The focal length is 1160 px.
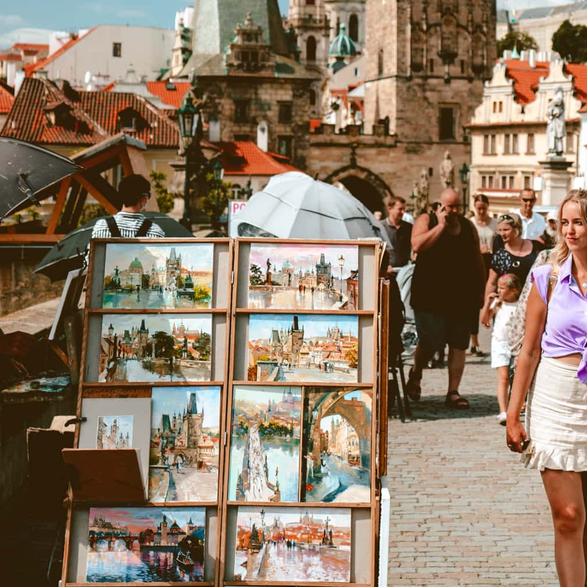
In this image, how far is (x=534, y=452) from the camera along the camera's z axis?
4.36 metres

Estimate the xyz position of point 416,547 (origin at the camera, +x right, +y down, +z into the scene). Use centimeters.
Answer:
(61, 125, 578)

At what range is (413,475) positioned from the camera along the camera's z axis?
7.30m

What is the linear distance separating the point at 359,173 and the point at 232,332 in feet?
214

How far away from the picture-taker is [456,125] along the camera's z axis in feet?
226

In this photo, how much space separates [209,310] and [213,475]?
1.77 ft

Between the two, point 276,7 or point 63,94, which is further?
point 276,7

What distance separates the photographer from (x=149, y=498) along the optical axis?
3.91 m

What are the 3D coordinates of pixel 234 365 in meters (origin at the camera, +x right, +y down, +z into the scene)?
(-0.20, 0.24, 3.91)

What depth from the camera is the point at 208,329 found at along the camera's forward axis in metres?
3.92

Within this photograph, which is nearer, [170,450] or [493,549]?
[170,450]

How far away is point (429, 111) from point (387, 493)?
6624 centimetres

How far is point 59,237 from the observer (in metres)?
15.8

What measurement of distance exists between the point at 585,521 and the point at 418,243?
508cm

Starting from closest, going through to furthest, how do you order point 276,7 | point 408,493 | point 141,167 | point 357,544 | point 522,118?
point 357,544, point 408,493, point 141,167, point 522,118, point 276,7

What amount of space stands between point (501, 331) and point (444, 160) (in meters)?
60.4

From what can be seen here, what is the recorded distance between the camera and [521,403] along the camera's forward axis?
450 cm

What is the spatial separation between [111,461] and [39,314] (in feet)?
17.6

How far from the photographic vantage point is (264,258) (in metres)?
3.95

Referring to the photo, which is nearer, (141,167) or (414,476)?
(414,476)

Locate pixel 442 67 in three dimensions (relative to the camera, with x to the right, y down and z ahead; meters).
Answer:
(8.89, -13.51, 68.69)

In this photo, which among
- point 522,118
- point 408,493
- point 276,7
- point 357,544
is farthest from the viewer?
point 276,7

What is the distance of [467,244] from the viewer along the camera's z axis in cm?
937
